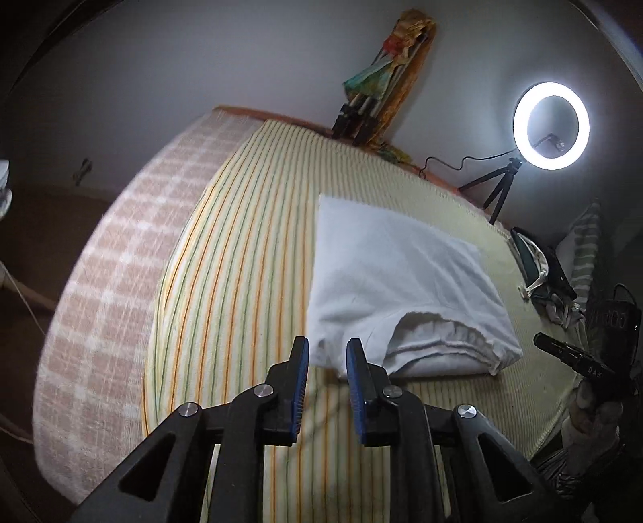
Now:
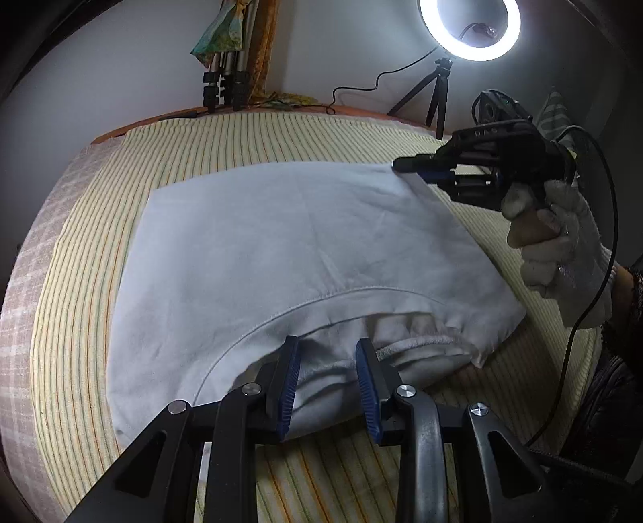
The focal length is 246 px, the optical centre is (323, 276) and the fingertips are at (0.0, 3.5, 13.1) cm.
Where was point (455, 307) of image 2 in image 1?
[491, 335]
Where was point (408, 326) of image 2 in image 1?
[468, 336]
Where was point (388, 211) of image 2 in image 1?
[461, 271]
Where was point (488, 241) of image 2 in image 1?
[510, 308]
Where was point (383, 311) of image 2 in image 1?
[461, 322]
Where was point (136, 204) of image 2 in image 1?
[296, 195]
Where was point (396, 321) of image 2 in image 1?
[464, 330]
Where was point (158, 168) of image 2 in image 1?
[309, 173]
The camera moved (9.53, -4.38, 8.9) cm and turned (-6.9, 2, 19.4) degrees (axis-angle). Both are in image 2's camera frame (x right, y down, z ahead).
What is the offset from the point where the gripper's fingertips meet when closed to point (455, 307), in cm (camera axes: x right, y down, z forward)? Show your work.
In image 1: (491, 335)
Lens distortion: noticeable, but triangulation still works here
With the camera's turn undone = (491, 335) rotated by (6.9, -2, -19.4) degrees = (482, 249)
Parallax in y = 249 - 307 = -58 px
Pixels from centre = 249 - 276 = -27 px
Depth = (focal length · move down - pixels from centre · move ahead) / parallax = (246 · (-4.38) - (-27) · 8.9) / (-58) = (-1077.48 - (-240.3)) / (-58) = -837.18 / (-58) = 14.4 cm
Right of the camera ≈ 8.6 cm
Down from the camera ≈ 2.0 cm
From the fingertips = (right, down, depth) - fingertips = (8.6, 2.0, 14.4) - (0.0, 3.5, 13.1) = (8.6, -1.5, 1.3) cm
If I closed now, would that point be between the fingertips? no
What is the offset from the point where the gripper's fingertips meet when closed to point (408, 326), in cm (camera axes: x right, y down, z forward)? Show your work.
In image 1: (468, 336)
Lens distortion: noticeable, but triangulation still works here
With the camera's turn undone = (468, 336) rotated by (6.9, -2, -19.4) degrees = (462, 257)
Parallax in y = 257 - 326 = -69 px
Pixels from centre = 257 - 276 = -19 px
Depth = (focal length · move down - pixels from centre · move ahead) / parallax = (246 · (-4.38) - (-19) · 8.9) / (-69) = (-1077.48 - (-169.1)) / (-69) = -908.38 / (-69) = 13.2 cm
Right of the camera ≈ 4.8 cm
Down from the camera ≈ 2.8 cm
From the fingertips = (right, down, depth) - fingertips = (4.8, 2.8, 13.2) - (0.0, 3.5, 13.1) = (4.8, -0.7, 0.1) cm
If I closed now, would that point be between the fingertips? maybe
